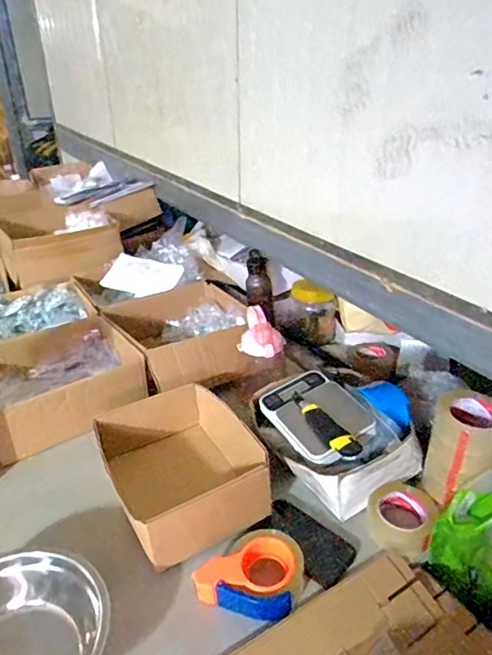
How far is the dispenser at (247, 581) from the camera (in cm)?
70.8
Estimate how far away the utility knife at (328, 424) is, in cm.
89.8
